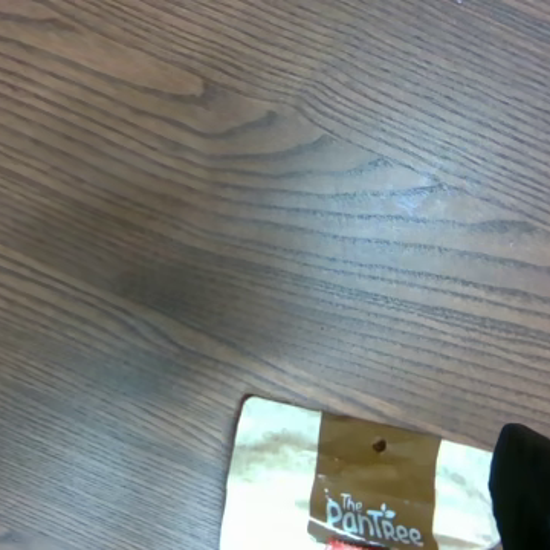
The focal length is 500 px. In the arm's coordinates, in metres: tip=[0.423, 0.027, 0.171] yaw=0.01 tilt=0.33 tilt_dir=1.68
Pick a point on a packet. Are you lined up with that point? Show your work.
Packet: at (346, 482)
Going straight down, the gripper lands at: (233, 297)
Offset right in the picture ≈ 0.066 m
Offset up in the picture ≈ -0.106 m
Picture right, in the arm's axes = (cos(yaw), sin(yaw)) = (cos(0.01), sin(0.01)) = (1.000, 0.010)
Picture up, in the arm's axes = (-sin(yaw), cos(yaw)) = (-0.010, 1.000)
Move = offset right × picture right + offset up × picture up = 0.066 × (1.000, 0.010) + (-0.106) × (-0.010, 1.000) = (0.067, -0.105) m
Target = tip + move = (0.423, 0.027) + (0.067, -0.105) = (0.490, -0.078) m
Length of the move = √(0.067² + (-0.105)²) = 0.125 m
Lined up (within 0.02 m)? 0.125 ≥ 0.02, so no
